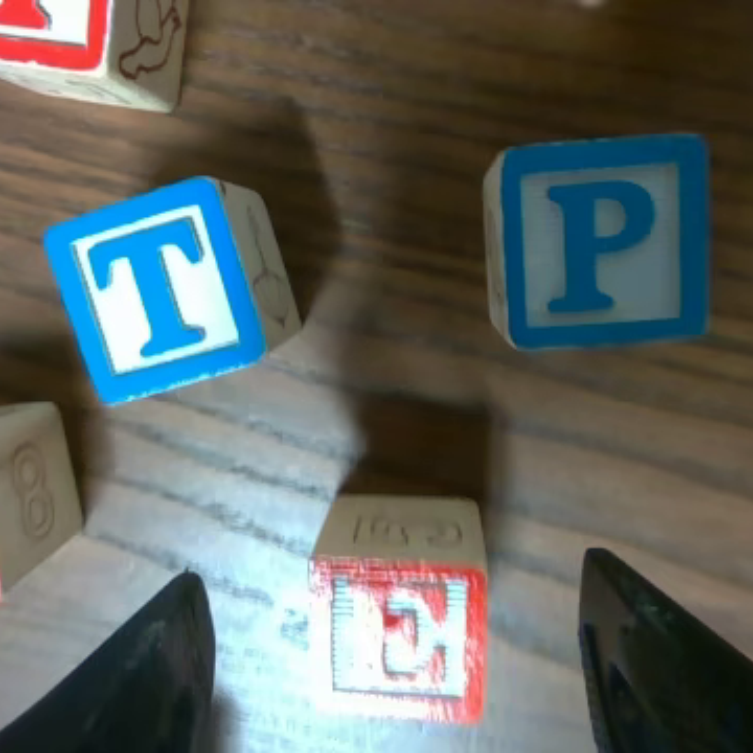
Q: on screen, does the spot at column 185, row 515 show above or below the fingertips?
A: Above
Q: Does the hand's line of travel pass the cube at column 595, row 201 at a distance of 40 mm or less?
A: Nope
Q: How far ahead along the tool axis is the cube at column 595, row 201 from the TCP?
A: Approx. 0.029 m
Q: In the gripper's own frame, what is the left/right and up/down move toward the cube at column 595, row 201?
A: 0.032 m to the right; 0.053 m up
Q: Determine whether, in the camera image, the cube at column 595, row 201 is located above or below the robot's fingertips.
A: Above
